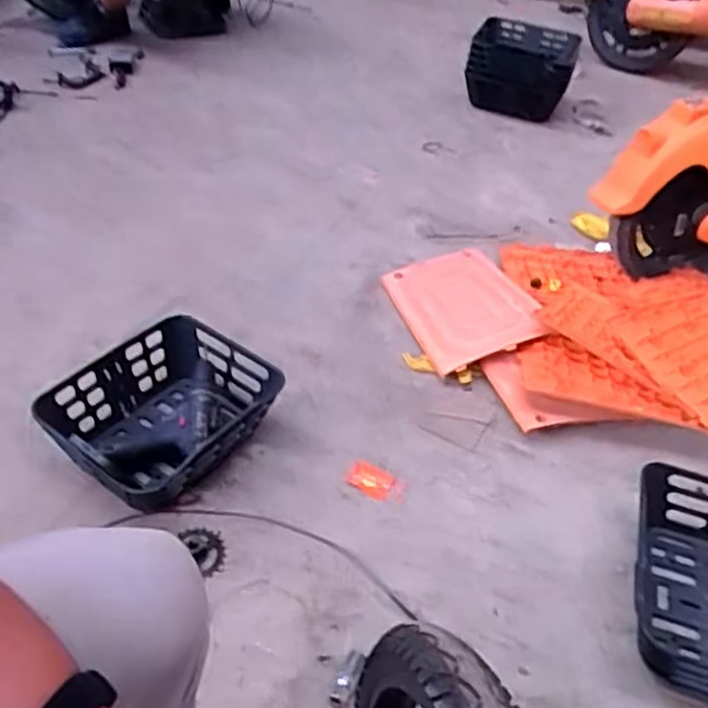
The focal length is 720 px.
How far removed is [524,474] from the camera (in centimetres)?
118.9

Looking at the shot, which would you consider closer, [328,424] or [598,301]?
[328,424]

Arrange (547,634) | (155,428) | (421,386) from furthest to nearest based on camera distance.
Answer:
(421,386)
(155,428)
(547,634)

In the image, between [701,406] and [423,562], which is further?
[701,406]

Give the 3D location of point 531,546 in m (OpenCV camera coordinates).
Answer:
(0.265, 0.288, 1.077)

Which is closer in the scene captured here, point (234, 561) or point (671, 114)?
point (234, 561)

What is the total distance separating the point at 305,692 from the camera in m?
0.888

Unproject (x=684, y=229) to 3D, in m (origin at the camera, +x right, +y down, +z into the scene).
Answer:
(0.741, -0.279, 1.610)

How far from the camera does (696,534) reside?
1108 millimetres

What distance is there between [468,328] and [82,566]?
3.564 ft

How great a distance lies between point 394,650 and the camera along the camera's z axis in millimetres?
642

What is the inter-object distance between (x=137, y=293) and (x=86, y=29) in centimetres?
119.3

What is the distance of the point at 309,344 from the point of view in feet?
4.542

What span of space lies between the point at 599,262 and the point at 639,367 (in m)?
0.491

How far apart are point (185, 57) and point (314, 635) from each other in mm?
2186

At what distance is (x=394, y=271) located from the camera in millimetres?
1592

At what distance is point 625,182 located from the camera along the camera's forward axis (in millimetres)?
1504

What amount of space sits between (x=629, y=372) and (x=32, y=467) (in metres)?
1.040

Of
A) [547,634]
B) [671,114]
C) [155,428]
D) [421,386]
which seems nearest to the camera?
[547,634]

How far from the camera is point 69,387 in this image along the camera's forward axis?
1101 millimetres

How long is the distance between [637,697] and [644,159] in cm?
103.6

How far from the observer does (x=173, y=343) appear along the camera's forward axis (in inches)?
48.18

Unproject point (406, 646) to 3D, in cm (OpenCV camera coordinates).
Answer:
(4.5, 25.1, 61.7)
